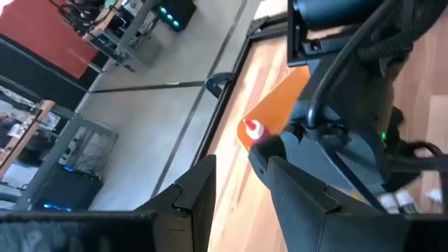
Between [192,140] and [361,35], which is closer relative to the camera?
[361,35]

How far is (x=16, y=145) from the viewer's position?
2366mm

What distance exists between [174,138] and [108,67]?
383.8 cm

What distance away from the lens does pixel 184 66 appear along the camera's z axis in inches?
120.66

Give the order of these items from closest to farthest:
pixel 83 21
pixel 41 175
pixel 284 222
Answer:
1. pixel 284 222
2. pixel 41 175
3. pixel 83 21

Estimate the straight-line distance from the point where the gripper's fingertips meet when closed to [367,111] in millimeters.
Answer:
80

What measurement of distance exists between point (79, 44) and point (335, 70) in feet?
17.10

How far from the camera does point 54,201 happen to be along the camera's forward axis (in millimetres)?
2475

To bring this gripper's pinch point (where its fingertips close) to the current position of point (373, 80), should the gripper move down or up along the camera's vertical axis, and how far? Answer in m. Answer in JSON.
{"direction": "up", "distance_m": 0.049}

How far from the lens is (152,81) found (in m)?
3.44

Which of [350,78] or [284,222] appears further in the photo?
[350,78]

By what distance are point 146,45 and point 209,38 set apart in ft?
5.84

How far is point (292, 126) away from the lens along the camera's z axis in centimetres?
14.3

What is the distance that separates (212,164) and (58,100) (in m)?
5.26

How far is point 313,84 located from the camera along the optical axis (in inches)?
5.49

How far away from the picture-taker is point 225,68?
2461 mm

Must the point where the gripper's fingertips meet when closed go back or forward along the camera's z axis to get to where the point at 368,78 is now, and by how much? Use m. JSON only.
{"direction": "forward", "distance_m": 0.034}

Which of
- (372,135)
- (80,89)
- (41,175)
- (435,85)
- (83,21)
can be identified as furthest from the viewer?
(80,89)

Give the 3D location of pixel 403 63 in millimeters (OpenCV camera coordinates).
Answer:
(134, -48, 168)

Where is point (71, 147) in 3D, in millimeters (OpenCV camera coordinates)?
(-2177, 276, 3179)

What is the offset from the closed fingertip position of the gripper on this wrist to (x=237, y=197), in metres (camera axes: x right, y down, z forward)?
(0.014, 0.123, 0.350)

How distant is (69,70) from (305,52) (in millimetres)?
5122

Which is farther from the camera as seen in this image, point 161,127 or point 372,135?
point 161,127

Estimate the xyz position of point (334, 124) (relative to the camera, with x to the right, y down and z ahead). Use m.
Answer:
(0.061, -0.002, 0.127)

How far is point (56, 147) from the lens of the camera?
106.04 inches

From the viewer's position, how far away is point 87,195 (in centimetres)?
270.2

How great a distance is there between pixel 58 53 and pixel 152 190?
139.11 inches
